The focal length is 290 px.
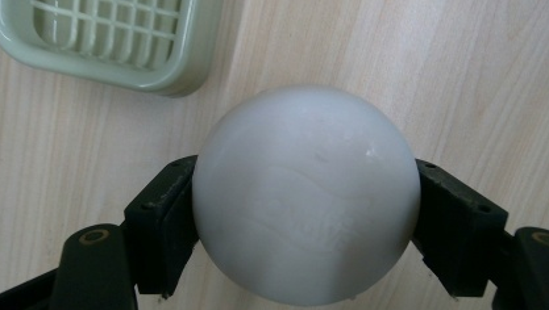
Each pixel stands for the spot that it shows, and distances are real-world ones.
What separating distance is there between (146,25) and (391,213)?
12.7 centimetres

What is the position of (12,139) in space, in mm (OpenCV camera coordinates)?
(-144, -8, 156)

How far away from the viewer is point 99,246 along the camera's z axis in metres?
0.061

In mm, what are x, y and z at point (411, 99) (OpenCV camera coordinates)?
(73, -30, 151)

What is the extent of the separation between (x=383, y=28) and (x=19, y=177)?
0.705 ft

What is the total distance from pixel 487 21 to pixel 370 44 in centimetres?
6.0

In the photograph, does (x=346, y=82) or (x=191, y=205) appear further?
(x=346, y=82)

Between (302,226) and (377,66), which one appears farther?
(377,66)

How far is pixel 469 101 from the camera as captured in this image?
0.496 feet

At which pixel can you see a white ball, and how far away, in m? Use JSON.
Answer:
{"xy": [304, 196], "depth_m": 0.071}

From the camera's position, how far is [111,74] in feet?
0.391

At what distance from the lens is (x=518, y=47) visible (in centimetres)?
14.6

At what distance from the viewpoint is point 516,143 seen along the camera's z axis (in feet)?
0.509

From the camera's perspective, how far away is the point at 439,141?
155 mm

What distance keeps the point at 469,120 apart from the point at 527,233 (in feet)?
0.355

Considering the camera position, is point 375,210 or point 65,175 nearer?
point 375,210

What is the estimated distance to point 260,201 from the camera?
72 mm

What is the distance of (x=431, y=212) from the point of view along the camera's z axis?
0.266 feet
